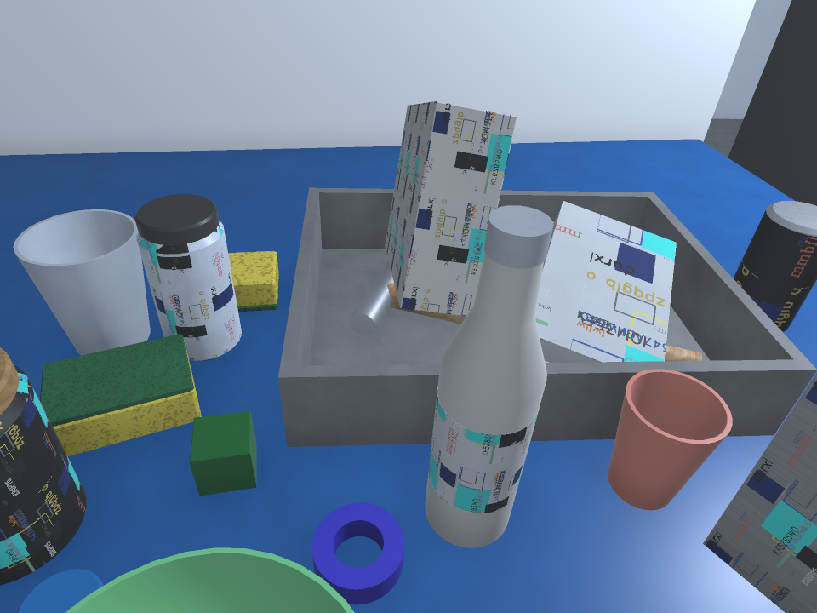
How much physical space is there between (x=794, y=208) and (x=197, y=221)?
0.542 meters

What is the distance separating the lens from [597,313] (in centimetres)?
49.7

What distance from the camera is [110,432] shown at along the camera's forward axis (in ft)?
1.386

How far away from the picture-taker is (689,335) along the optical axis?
0.567 m

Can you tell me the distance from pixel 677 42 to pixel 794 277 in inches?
22.08

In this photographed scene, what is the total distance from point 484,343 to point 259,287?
32.5 centimetres

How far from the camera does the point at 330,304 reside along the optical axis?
1.902 feet

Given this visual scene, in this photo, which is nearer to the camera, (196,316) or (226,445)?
(226,445)

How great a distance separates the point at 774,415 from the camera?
45.5cm

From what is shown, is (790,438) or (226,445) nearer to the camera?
(790,438)

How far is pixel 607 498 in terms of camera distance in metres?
0.414

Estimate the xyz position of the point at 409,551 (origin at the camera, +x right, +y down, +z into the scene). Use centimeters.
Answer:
(0.1, 16.2, 37.4)

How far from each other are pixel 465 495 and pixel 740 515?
0.575ft

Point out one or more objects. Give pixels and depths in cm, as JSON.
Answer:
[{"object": "block", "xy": [224, 453], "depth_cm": 38.2}, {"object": "can", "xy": [781, 260], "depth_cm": 52.9}]

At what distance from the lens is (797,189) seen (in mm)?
1795

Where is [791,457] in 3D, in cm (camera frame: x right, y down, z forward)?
(21.5, 8.5, 31.6)

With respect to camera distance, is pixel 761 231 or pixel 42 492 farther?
pixel 761 231

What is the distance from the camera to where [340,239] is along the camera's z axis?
0.660 m
